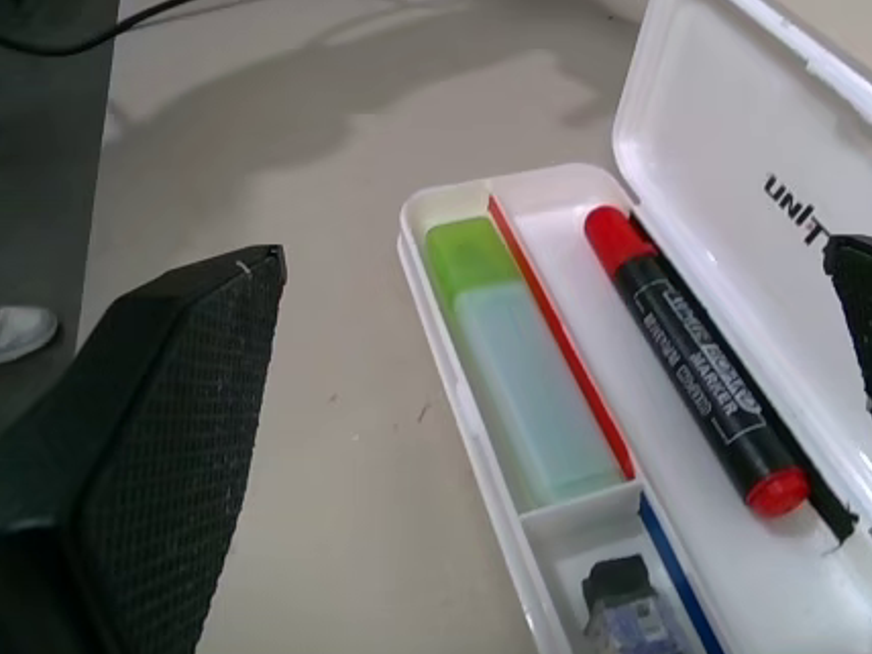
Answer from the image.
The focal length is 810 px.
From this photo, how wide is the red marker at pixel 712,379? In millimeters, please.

21

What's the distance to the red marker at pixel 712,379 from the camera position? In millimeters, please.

246

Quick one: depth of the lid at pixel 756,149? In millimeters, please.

255

